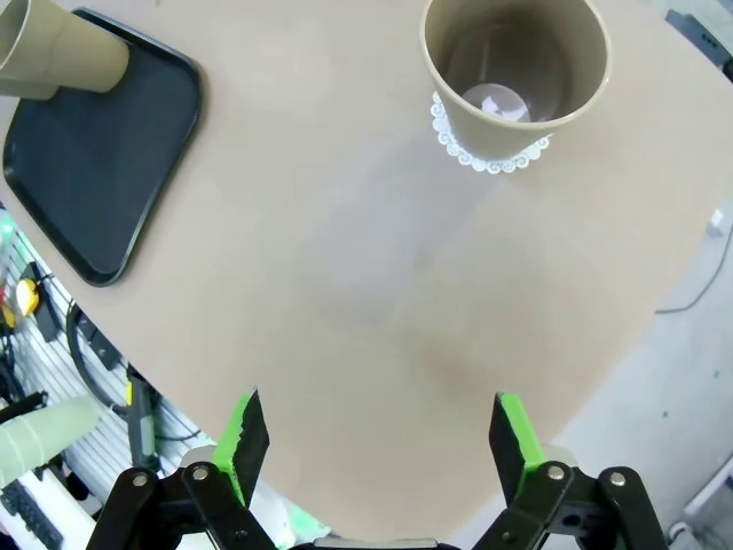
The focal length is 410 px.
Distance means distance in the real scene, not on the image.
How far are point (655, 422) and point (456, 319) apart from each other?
1.231 metres

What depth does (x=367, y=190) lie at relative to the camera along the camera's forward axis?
0.328 m

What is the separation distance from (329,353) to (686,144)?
1.197 ft

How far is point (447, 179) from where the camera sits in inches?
12.37

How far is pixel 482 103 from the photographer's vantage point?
11.73 inches

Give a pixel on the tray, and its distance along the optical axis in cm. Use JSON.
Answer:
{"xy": [93, 160], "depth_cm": 37.7}

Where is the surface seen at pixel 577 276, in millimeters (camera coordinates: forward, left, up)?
(305, -166, 10)

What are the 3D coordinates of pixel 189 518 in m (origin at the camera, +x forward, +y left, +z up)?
(0.091, 0.048, -0.061)

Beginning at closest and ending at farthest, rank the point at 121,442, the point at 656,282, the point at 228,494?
the point at 228,494 < the point at 656,282 < the point at 121,442

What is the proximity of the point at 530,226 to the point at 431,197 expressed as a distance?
0.082 meters

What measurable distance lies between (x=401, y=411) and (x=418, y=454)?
0.150ft

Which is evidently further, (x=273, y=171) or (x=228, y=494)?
(x=273, y=171)

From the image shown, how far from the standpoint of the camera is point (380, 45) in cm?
30.7

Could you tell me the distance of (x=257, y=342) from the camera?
0.369 meters

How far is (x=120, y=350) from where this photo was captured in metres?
0.408

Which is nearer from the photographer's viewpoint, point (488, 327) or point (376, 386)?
point (488, 327)

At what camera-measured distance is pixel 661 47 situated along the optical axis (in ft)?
0.833

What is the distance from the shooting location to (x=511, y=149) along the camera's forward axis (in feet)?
0.759
